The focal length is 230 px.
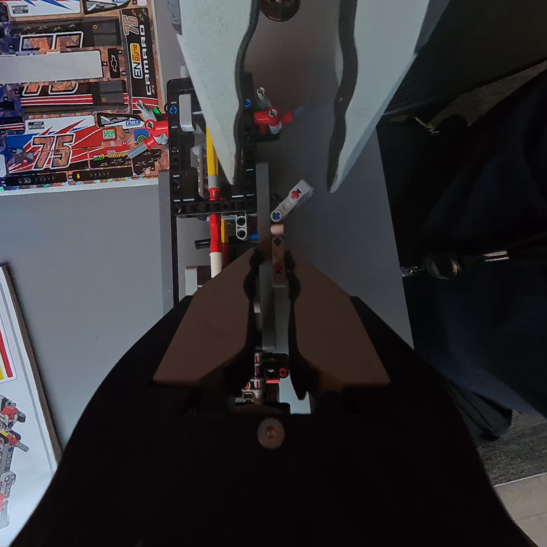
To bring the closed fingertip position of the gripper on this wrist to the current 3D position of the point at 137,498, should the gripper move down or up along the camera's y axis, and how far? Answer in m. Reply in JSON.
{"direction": "down", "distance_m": 0.055}

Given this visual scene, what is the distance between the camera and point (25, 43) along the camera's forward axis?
0.603 feet

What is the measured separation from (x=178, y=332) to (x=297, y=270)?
5.8 cm

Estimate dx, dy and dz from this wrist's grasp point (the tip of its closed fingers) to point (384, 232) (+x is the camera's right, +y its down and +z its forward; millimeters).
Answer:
(98, -21, 49)

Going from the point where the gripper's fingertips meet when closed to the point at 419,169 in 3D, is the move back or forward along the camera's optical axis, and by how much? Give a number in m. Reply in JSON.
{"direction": "forward", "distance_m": 0.138}

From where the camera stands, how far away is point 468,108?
1.901ft

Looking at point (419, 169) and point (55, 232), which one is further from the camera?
point (419, 169)

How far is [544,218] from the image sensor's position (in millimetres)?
164

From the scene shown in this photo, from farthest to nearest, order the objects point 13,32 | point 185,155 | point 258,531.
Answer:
point 13,32 → point 185,155 → point 258,531

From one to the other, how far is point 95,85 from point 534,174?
0.350 m

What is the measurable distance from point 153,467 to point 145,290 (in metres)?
0.174

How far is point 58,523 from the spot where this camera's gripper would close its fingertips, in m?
0.132

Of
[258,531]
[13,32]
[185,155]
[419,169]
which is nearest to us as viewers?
[258,531]

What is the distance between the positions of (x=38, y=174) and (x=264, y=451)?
0.264 meters

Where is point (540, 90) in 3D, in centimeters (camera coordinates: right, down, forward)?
(21.2, -14.5, 18.2)

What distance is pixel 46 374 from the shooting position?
0.634ft

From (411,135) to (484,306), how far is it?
0.754 feet

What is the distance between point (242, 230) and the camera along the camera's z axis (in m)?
0.147

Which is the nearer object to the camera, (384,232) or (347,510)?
(347,510)

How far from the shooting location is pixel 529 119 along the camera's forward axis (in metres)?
0.183

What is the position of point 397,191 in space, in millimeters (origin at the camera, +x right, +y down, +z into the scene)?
(156, -103, 290)

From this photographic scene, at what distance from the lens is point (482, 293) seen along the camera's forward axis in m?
0.205

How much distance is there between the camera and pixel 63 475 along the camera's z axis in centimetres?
4.7

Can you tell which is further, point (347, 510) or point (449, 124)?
point (449, 124)

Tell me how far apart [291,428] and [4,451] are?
28.8 centimetres

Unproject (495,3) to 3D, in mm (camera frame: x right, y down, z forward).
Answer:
(212, -258, 220)

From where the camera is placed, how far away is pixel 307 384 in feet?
0.237
